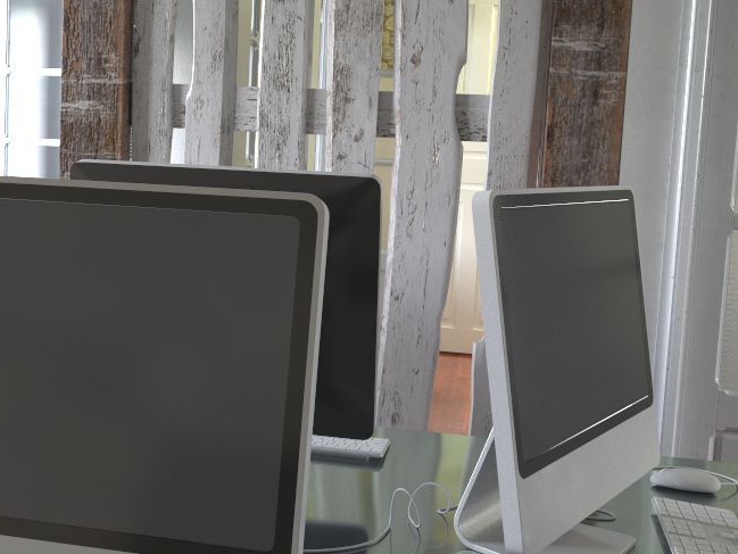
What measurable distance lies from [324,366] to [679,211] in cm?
125

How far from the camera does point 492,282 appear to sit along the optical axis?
1142 mm

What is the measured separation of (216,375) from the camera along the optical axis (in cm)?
89

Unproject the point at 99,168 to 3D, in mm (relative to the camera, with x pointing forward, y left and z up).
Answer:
(1508, 411, 165)

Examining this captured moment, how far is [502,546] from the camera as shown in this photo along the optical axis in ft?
4.46

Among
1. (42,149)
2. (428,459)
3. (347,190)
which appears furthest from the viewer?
(42,149)

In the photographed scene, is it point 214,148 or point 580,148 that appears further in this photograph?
point 214,148

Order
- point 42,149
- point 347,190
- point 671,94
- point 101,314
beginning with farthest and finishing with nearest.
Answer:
point 42,149, point 671,94, point 347,190, point 101,314

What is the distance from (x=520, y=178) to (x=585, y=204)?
120cm

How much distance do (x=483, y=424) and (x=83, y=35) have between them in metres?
1.47

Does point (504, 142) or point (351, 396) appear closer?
point (351, 396)

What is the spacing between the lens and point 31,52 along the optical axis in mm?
6371

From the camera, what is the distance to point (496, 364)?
1149mm

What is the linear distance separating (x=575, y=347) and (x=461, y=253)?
4.79 meters

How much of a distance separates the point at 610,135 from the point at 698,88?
225 mm

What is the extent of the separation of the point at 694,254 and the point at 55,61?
497cm

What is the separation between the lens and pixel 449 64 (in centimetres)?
255

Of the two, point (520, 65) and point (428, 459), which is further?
point (520, 65)

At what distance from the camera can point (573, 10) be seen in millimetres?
2447

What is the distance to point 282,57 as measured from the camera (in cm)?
260

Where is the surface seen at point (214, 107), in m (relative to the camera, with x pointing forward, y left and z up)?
(2.65, 0.41, 0.45)

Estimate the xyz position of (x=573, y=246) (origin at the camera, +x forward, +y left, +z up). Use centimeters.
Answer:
(133, -26, 4)

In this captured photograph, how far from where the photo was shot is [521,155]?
2552 mm
